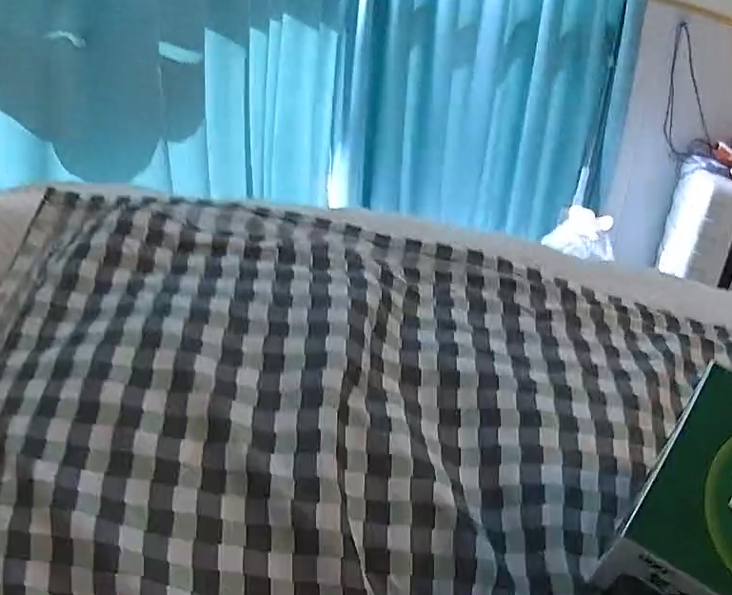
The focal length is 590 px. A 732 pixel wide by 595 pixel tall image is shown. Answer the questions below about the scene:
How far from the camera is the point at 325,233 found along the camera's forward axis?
351 millimetres

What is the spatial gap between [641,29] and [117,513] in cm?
201.9

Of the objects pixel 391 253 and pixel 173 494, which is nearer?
pixel 173 494

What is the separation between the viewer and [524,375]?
286 mm

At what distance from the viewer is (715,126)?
66.63 inches

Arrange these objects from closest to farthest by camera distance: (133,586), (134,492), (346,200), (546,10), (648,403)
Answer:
1. (133,586)
2. (134,492)
3. (648,403)
4. (546,10)
5. (346,200)

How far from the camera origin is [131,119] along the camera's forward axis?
0.851 metres

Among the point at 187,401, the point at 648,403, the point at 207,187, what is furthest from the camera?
the point at 207,187

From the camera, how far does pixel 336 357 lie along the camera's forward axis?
0.260 metres

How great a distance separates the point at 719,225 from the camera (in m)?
1.446

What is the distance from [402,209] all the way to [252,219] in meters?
1.904

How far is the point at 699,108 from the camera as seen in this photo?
1.690m

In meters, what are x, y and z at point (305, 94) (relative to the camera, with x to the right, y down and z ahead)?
(-0.193, -0.636, 1.749)

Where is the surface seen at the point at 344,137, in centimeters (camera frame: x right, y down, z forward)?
(-8.4, -57.7, 205.7)

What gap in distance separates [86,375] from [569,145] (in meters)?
1.980

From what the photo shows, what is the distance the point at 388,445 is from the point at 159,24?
866mm

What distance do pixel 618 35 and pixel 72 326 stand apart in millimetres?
1969

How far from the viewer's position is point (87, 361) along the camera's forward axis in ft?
0.786

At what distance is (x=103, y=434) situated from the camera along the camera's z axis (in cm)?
21.5

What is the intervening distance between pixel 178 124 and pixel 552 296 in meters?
0.832

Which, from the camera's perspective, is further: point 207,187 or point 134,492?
point 207,187

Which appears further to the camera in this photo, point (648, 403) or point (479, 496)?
point (648, 403)

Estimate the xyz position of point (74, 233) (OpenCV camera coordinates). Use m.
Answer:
(-0.173, -0.047, 0.323)
